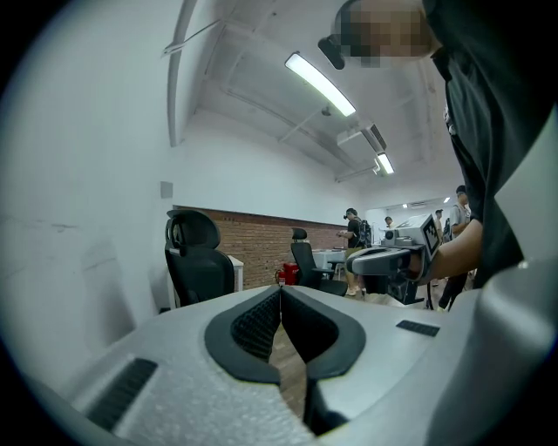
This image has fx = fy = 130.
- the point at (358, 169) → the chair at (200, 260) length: 4.7 m.
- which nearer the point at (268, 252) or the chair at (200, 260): The chair at (200, 260).
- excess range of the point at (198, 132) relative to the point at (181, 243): 1.2 m.
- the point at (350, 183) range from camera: 4.8 m.
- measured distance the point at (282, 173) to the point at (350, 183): 3.6 m.
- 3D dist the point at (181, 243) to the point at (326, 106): 2.5 m.
